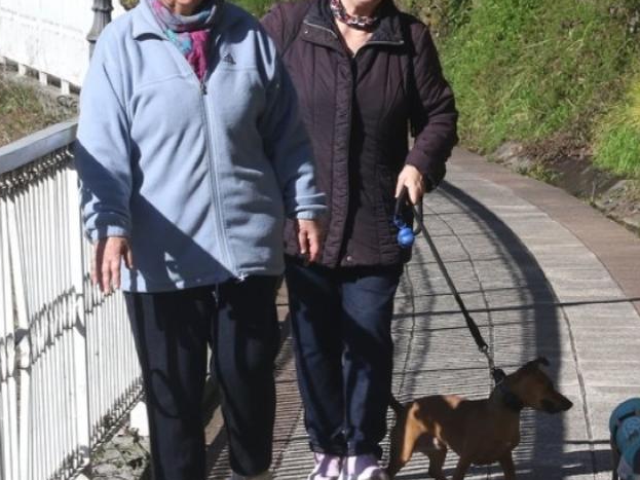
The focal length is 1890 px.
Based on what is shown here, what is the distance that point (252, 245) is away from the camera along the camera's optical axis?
5108 mm

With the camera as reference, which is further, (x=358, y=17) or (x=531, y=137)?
(x=531, y=137)

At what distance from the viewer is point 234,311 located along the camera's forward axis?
522 centimetres

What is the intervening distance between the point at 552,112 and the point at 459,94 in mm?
2275

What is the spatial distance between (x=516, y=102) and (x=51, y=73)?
8.35 meters

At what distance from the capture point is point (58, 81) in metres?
24.0

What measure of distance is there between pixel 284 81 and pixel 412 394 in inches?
95.5

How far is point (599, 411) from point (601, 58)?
383 inches

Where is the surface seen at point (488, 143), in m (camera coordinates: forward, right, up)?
(17.16, 1.53, 0.88)

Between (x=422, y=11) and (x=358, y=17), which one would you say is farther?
(x=422, y=11)

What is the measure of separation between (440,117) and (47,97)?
54.2 ft

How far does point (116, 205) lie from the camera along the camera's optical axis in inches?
193

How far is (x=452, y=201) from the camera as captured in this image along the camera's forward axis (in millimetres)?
13131

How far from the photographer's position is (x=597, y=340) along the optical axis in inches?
327

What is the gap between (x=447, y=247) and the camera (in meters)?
11.3

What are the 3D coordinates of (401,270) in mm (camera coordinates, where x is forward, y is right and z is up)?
(5831, 250, -95)

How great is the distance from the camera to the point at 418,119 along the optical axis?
19.0 feet

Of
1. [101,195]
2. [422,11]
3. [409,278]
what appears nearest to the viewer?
[101,195]

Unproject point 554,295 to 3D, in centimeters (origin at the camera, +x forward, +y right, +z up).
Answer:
(950, 118, -28)

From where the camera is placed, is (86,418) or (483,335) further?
(483,335)

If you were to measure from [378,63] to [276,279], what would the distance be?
2.54 ft

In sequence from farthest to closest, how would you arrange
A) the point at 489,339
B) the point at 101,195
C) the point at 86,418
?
the point at 489,339, the point at 86,418, the point at 101,195

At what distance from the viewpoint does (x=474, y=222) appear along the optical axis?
12.1 metres
